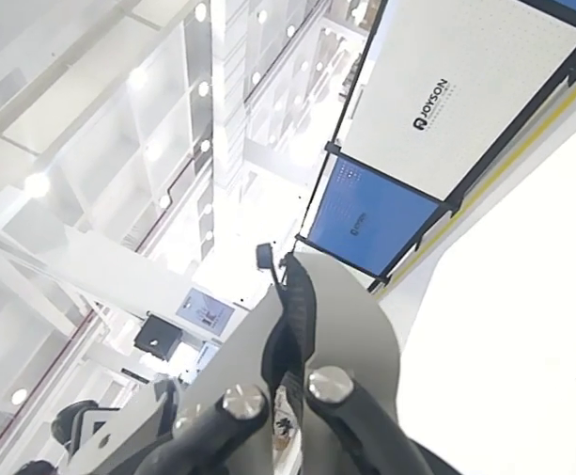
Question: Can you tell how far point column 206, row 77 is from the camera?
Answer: Maybe 6066mm.

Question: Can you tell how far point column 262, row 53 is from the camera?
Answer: Maybe 6570mm.

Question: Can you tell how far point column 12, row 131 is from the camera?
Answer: Maybe 3937mm.

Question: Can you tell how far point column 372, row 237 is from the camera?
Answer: Maybe 3688mm.

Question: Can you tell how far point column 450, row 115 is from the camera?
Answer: Maybe 2672mm.

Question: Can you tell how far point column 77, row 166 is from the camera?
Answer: Maybe 4730mm.

